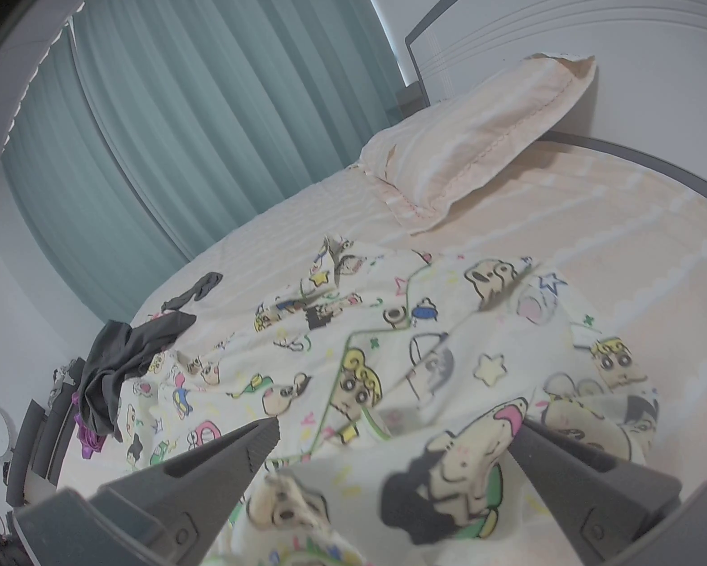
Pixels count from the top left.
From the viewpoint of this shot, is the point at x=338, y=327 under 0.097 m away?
nope
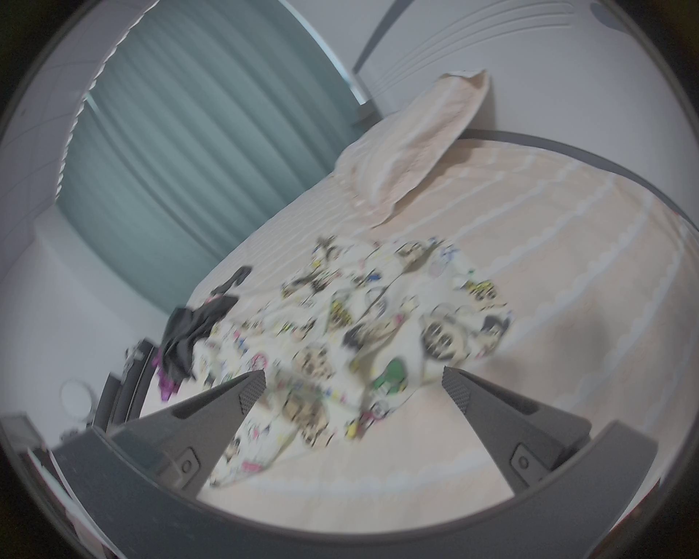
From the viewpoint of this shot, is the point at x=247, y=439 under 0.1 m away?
nope
